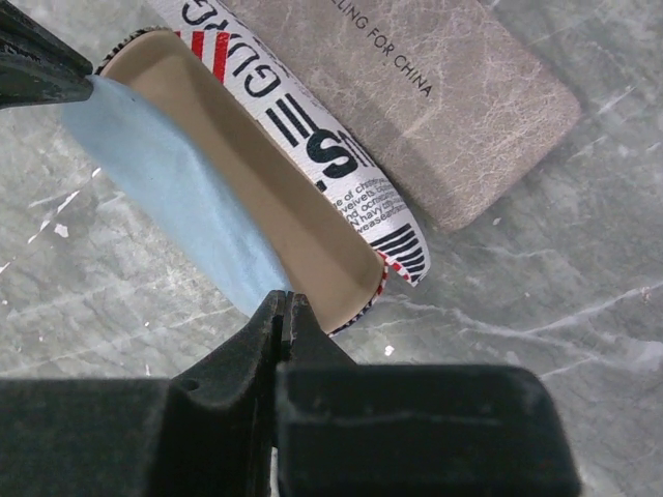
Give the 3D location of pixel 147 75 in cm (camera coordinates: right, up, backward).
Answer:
(-8.8, 8.3, -20.9)

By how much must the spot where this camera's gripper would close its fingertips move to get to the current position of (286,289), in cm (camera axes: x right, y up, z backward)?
(-0.2, 0.4, -0.9)

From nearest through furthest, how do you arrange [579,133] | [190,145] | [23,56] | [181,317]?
[23,56]
[190,145]
[579,133]
[181,317]

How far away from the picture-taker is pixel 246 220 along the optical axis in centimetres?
16.5

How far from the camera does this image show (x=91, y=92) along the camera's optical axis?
0.165 meters

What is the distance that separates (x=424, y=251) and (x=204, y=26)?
0.096 m

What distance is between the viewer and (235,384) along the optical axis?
73 millimetres

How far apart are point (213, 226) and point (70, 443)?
0.141m

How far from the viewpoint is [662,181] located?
0.192m

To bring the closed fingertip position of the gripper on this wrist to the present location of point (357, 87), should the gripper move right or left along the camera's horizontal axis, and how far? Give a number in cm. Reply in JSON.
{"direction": "right", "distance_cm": 2.4}

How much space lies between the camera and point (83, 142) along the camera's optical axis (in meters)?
0.179

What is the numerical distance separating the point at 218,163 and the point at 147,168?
0.045m

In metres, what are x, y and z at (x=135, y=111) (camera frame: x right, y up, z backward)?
(-0.076, 0.053, -0.168)

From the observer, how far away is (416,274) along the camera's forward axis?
14.1 centimetres

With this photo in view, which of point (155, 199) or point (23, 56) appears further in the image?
point (155, 199)

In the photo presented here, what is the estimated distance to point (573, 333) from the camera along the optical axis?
7.91 inches

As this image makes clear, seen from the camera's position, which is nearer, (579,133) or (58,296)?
(579,133)

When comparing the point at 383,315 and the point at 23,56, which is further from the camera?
the point at 383,315

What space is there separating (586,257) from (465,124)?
0.084 m

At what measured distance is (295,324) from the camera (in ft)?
0.354

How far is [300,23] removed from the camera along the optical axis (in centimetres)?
17.1

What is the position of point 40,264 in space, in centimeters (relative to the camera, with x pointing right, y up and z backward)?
(-15.6, -0.9, -23.0)

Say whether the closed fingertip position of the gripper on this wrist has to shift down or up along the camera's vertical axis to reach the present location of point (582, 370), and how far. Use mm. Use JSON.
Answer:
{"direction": "down", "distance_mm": 35}

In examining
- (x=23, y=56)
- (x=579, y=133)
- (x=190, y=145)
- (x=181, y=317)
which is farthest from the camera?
(x=181, y=317)

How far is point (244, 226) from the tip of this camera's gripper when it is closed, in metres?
0.035

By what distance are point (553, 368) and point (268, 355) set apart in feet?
0.527

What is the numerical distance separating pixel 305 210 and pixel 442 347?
0.292 ft
